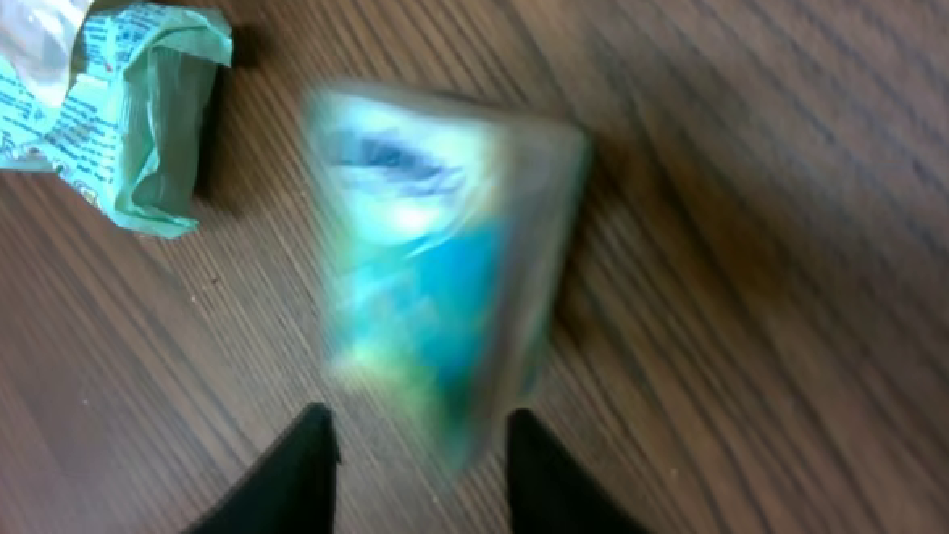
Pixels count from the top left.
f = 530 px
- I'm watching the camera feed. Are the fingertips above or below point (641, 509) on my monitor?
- The fingertips appear above point (641, 509) in the photo.
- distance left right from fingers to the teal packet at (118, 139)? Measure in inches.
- Looks like 3.5 inches left.
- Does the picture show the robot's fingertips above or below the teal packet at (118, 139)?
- In the picture, the robot's fingertips are below the teal packet at (118, 139).
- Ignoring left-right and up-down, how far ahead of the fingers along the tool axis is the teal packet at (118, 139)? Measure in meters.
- 0.070 meters.
